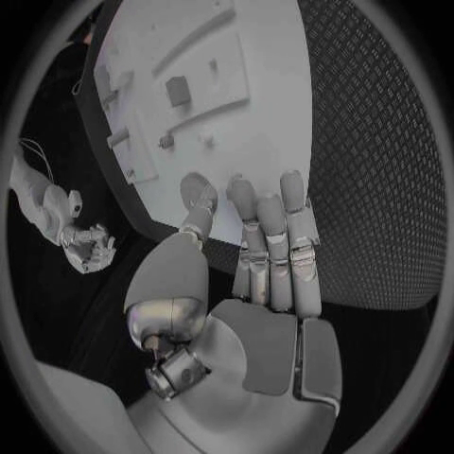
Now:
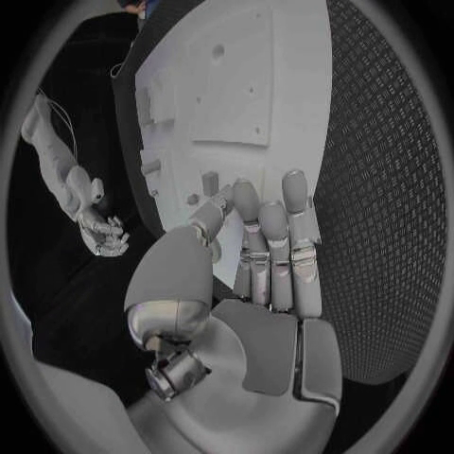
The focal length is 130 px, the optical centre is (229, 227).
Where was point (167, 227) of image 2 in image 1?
[153, 213]
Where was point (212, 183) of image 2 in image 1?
[178, 90]
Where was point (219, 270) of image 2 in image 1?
[217, 225]
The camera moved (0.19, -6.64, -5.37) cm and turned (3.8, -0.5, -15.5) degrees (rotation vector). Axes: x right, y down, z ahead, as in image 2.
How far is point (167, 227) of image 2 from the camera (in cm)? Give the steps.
In image 1: (153, 213)
Lens distortion: too large to triangulate
Depth ≈ 37.4 cm
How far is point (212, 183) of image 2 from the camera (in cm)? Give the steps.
In image 1: (178, 90)
Lens distortion: too large to triangulate
Depth ≈ 15.3 cm
